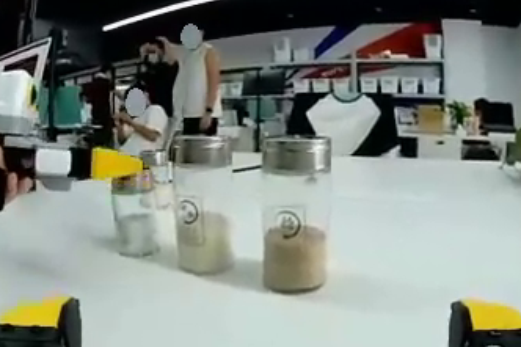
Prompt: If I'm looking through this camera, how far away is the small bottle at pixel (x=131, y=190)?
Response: 310 mm.

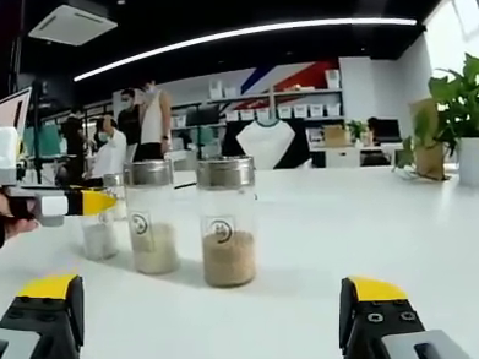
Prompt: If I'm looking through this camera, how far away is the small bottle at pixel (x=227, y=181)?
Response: 219 mm.

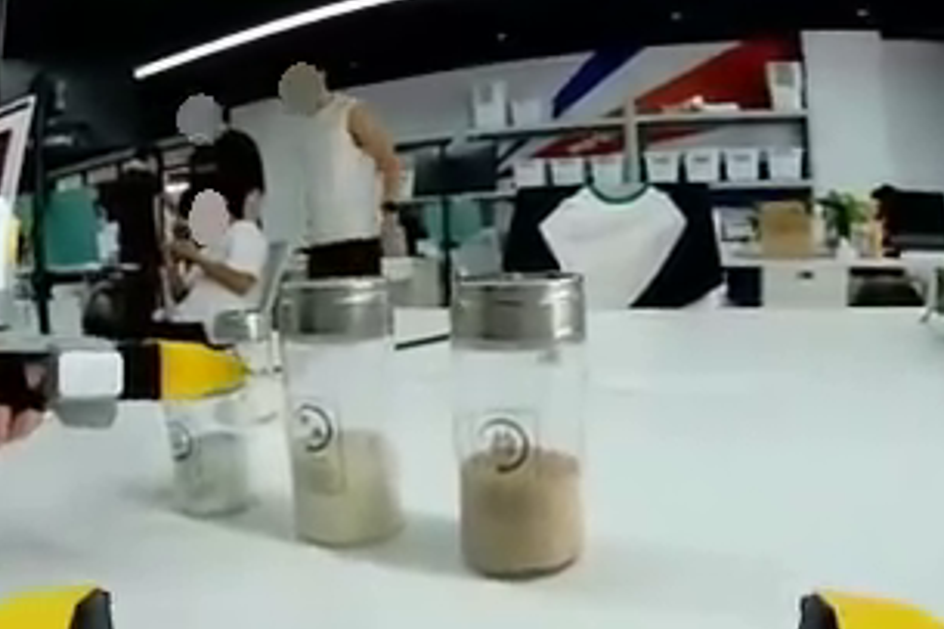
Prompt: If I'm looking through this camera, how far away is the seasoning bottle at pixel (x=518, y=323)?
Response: 244 mm.

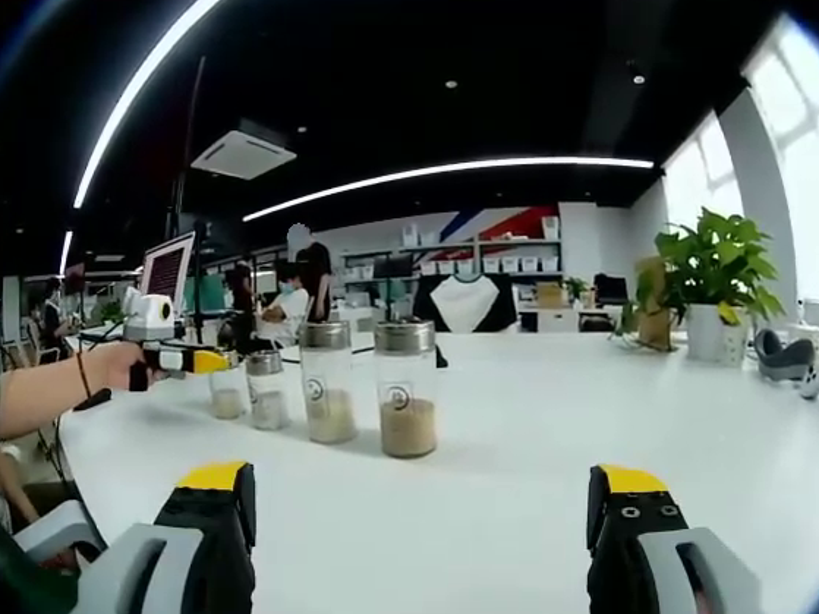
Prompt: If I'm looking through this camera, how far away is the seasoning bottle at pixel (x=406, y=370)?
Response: 270 mm.

